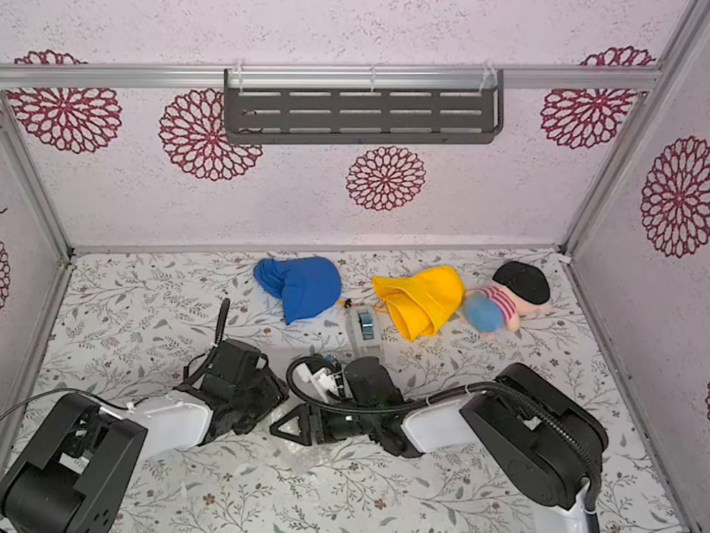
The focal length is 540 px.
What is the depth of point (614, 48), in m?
0.935
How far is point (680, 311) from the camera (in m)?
0.948
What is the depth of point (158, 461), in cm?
91.5
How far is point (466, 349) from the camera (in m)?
1.069
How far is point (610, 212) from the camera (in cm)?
115.0
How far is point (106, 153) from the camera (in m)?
1.082
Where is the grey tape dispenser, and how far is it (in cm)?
(366, 320), 104.5 cm
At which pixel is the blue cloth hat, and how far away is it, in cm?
(305, 287), 112.6 cm
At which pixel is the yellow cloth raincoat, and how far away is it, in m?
(419, 302), 1.040 m
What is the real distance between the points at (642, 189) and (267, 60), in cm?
76.0
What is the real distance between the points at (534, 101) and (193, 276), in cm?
77.1
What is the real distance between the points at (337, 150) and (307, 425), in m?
0.567
